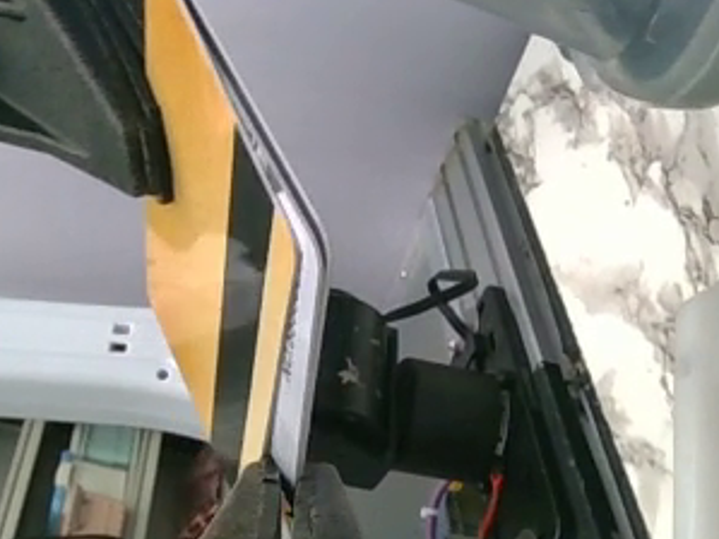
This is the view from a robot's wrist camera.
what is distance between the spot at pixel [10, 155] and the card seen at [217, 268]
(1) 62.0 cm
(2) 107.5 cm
(1) 62.0 cm
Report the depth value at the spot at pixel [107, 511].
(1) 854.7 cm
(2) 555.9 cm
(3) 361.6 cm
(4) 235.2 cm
(4) 235.2 cm
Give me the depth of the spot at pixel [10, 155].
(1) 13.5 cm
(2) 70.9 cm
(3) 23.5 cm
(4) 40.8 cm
(2) 70.9 cm
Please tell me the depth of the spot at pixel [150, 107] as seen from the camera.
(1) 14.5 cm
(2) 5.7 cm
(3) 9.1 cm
(1) 14.5 cm
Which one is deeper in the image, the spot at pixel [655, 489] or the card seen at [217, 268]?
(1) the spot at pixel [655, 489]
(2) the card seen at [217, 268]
(1) the spot at pixel [655, 489]
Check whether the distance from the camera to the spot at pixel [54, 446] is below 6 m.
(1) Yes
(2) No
(1) Yes
